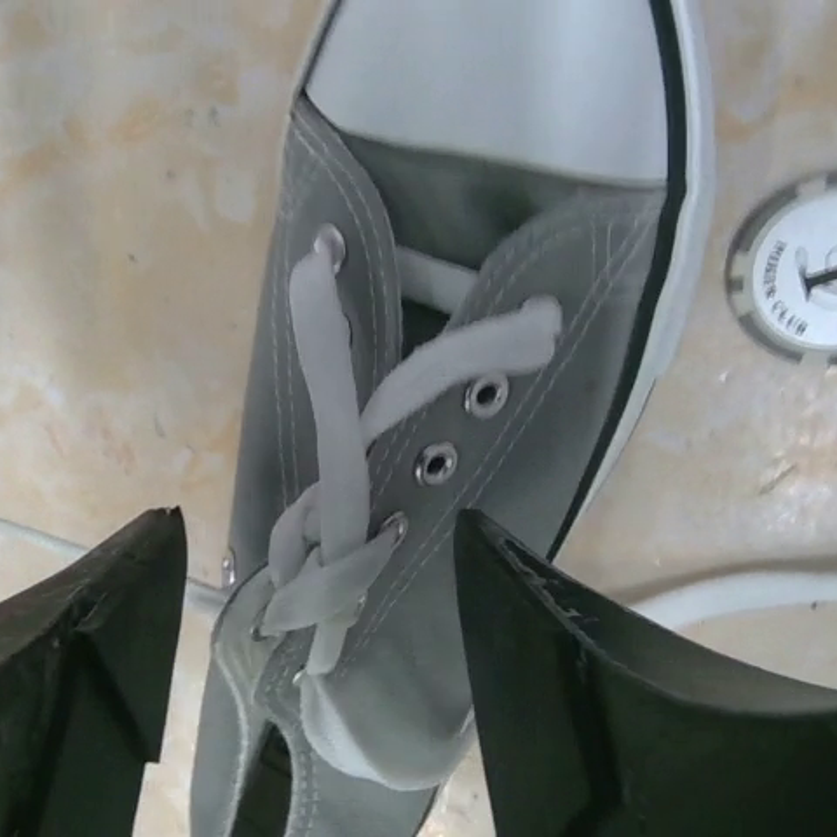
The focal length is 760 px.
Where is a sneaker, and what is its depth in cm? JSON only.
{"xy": [490, 227], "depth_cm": 13.8}
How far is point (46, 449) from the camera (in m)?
0.239
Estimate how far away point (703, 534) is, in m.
0.181
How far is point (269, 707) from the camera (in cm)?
16.0
